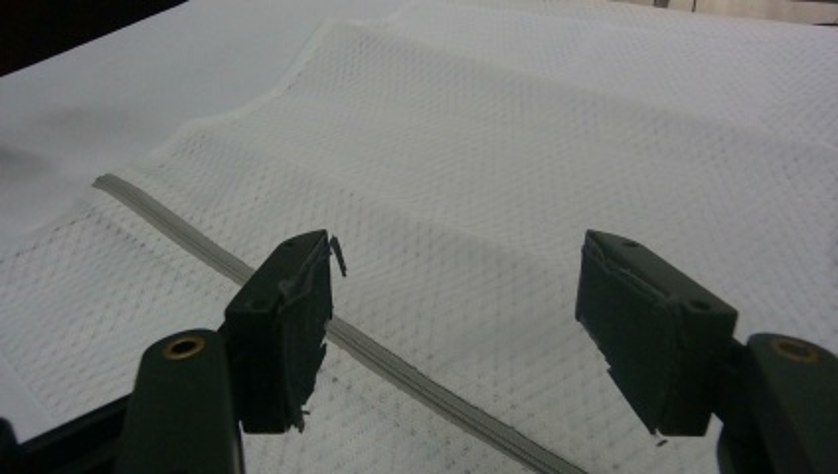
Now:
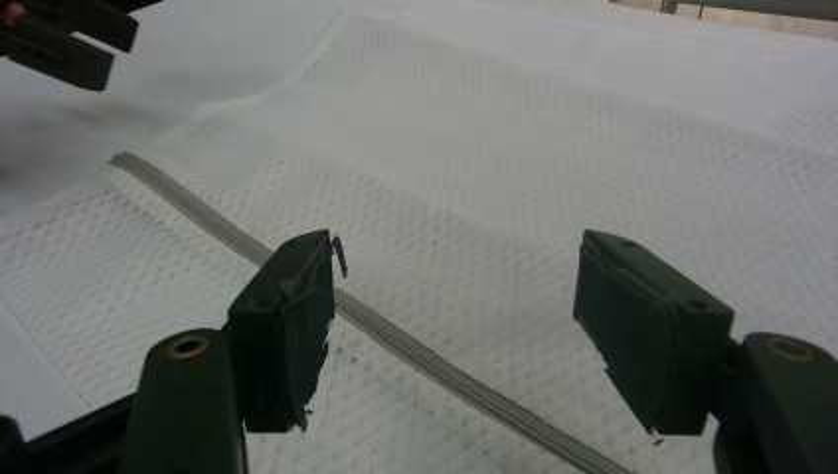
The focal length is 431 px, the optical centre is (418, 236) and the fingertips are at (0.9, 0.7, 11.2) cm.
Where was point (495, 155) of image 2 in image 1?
[479, 160]
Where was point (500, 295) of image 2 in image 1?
[482, 308]
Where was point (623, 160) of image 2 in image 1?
[610, 161]
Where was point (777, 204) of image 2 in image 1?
[767, 199]
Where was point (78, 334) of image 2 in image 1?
[60, 363]
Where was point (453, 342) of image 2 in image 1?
[435, 358]
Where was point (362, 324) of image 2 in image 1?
[343, 342]
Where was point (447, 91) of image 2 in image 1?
[431, 97]
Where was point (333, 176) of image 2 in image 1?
[314, 190]
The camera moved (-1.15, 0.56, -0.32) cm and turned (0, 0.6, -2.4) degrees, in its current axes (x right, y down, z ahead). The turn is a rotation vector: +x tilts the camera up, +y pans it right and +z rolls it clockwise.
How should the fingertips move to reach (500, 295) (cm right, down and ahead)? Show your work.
Match in image 1: (482, 308)
Lens distortion: small
Corrected for the turn = (482, 308) rotated by (0, -0.6, 2.4) degrees = (474, 310)
Shift in x = 474 − 500 = -26 px
Pixels from centre = 474 − 418 = 56 px
Depth = (focal length × move right − pixels from centre × move ahead) / shift = (431 × (-1.15) − 56 × (-0.32)) / (-26) = (-495.65 − (-17.92)) / (-26) = -477.73 / (-26) = 18.4 cm
Right of the camera = (x − centre x) × depth / focal length = (500 − 418) × 18.4 / 431 = 3.5 cm
Down from the camera = (y − centre y) × depth / focal length = (295 − 236) × 18.4 / 431 = 2.5 cm
From the fingertips = (right, down, depth) − fingertips = (3.5, 2.5, 18.4) − (0.9, 0.7, 11.2) = (2.6, 1.8, 7.2) cm
Would the fingertips close on that exact spot? no
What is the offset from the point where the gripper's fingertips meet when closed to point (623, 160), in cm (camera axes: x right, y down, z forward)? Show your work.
Match in image 1: (610, 161)
Lens distortion: small, but there's too little parallax to triangulate reliably
Estimated depth ≈ 25.2 cm
Right of the camera = (x − centre x) × depth / focal length = (623 − 418) × 25.2 / 431 = 12.0 cm
Down from the camera = (y − centre y) × depth / focal length = (160 − 236) × 25.2 / 431 = -4.4 cm
From the fingertips = (right, down, depth) − fingertips = (12.0, -4.4, 25.2) − (0.9, 0.7, 11.2) = (11.1, -5.1, 14.0) cm
Would the fingertips close on that exact spot? no
